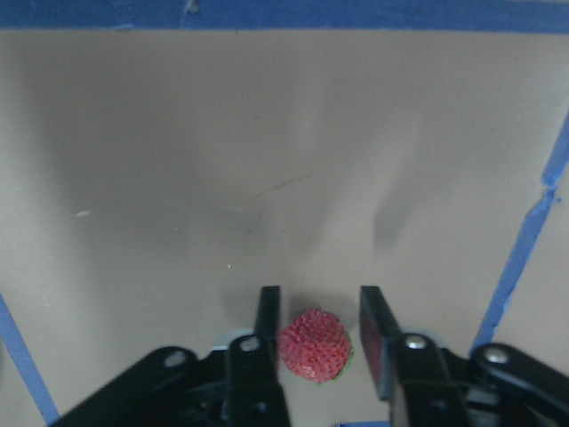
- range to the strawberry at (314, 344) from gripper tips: 2.2 centimeters
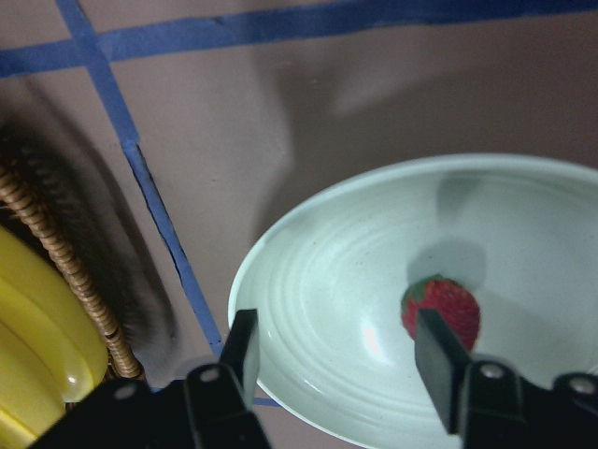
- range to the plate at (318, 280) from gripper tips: 4.2 centimeters
